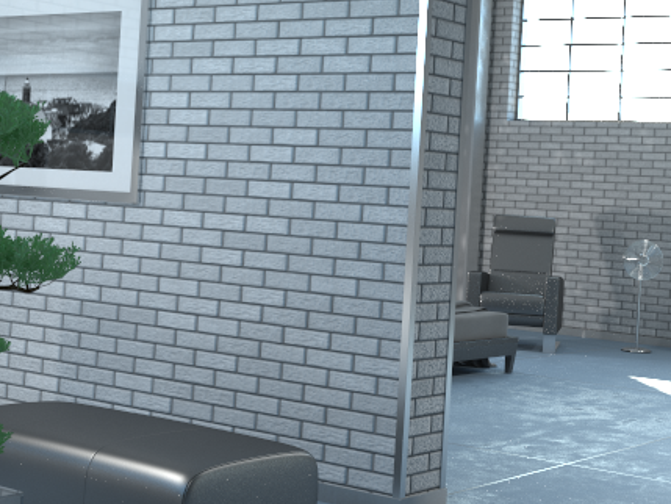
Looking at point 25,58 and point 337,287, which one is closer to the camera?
point 337,287

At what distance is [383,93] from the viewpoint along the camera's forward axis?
526 cm

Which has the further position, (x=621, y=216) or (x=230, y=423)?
(x=621, y=216)

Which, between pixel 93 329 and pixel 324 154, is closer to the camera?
pixel 324 154

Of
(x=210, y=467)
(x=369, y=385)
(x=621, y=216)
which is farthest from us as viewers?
(x=621, y=216)

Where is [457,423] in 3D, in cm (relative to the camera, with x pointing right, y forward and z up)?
(66, 748, -92)

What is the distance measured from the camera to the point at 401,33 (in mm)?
5210

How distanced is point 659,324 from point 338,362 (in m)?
7.57

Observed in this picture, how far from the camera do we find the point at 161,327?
5973mm

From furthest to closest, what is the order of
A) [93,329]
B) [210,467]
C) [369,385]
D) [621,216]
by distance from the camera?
1. [621,216]
2. [93,329]
3. [369,385]
4. [210,467]

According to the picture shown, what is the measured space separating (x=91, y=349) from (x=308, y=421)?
1259mm

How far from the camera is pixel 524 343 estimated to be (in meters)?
12.0

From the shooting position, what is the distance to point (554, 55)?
1325cm

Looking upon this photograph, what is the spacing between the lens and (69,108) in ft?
20.7

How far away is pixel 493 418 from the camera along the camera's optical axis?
7.70 m

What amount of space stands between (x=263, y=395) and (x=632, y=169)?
7.65m

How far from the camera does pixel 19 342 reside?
21.4 feet

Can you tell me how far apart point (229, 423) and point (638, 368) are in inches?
217

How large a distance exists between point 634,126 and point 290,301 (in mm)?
7680

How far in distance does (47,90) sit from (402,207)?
2062mm

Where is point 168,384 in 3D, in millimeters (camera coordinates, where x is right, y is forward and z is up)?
(-707, 5948, -557)

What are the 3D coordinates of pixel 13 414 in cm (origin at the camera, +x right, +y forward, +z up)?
(-114, 501, -57)

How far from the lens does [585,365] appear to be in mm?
10545
